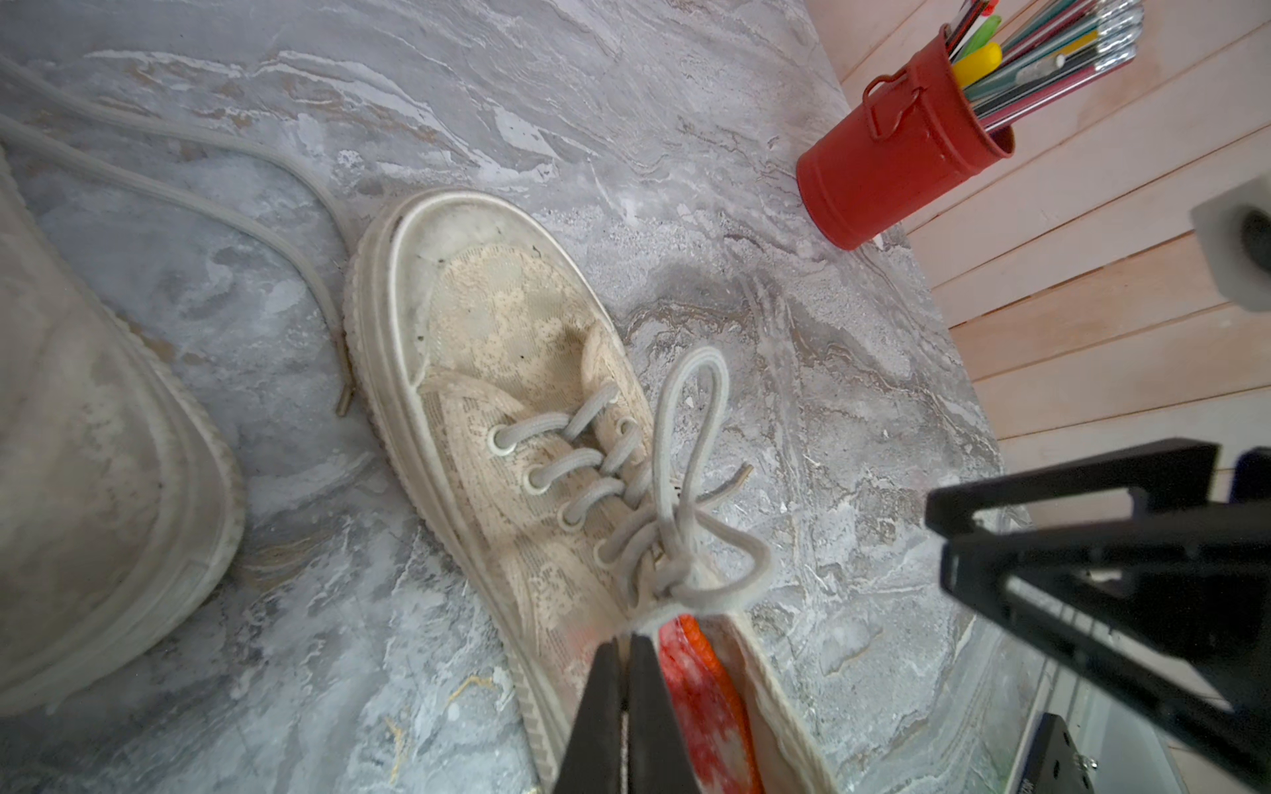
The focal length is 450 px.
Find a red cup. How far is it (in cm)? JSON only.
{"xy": [911, 144], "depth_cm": 30.2}
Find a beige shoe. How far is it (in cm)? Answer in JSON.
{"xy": [457, 276], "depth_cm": 15.4}
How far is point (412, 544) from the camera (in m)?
0.16
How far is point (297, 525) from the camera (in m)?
0.15
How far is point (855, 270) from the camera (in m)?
0.38
